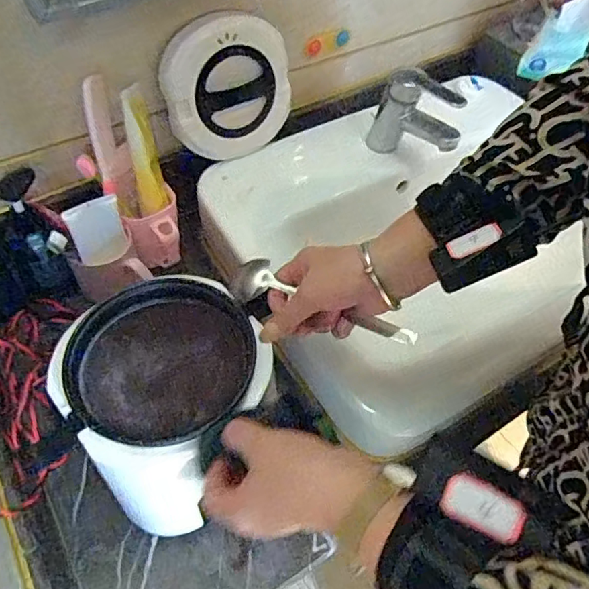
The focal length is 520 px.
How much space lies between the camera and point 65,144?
0.624 metres

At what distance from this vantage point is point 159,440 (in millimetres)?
393

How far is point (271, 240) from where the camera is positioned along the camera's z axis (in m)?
0.655

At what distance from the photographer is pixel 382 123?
718mm

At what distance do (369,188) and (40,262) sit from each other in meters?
0.426

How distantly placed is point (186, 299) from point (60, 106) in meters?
0.299

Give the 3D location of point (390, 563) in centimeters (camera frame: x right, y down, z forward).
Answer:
(5.1, 14.2, 27.7)

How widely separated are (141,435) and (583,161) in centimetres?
37.2

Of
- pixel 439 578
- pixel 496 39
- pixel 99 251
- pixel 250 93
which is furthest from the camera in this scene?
pixel 496 39

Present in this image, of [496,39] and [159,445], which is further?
[496,39]

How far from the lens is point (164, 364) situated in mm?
443

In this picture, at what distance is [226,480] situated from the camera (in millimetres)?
391

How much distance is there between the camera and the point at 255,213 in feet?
2.163

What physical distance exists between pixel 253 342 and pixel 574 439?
0.867ft

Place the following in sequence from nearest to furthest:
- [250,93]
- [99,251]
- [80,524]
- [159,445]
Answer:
[159,445], [80,524], [99,251], [250,93]

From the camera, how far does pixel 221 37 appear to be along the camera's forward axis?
601 mm

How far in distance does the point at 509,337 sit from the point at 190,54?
18.83 inches

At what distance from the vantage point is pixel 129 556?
511 millimetres

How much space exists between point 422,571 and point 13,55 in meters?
0.581

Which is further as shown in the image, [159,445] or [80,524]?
[80,524]

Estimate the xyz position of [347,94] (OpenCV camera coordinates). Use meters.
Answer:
(0.083, -0.316, 0.824)

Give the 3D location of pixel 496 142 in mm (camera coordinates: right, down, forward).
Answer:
(150, -113, 389)

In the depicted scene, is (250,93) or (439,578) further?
(250,93)
